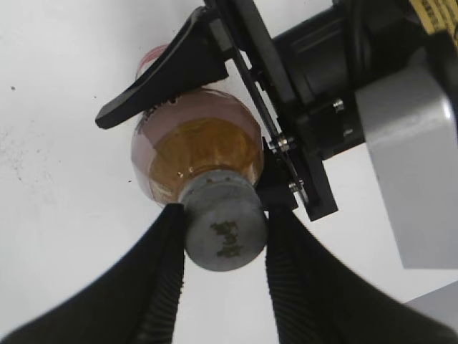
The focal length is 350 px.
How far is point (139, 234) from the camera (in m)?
0.363
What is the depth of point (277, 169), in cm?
18.5
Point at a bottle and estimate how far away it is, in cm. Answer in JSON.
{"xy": [197, 146], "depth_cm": 13.7}
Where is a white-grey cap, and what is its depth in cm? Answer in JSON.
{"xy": [226, 227], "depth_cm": 11.1}
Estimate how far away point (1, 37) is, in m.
0.261
